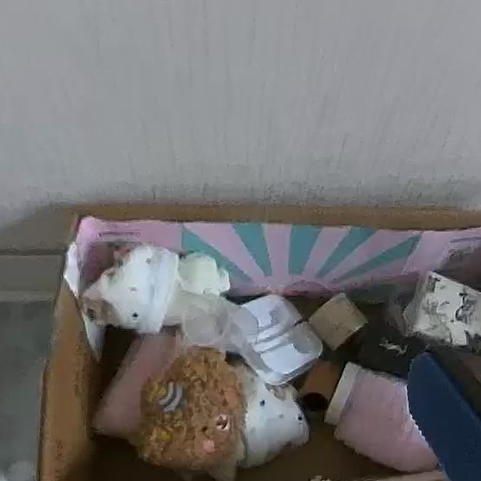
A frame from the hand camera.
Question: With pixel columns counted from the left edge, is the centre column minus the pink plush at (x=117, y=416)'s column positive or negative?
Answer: positive

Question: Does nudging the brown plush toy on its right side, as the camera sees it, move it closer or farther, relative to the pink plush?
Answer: closer

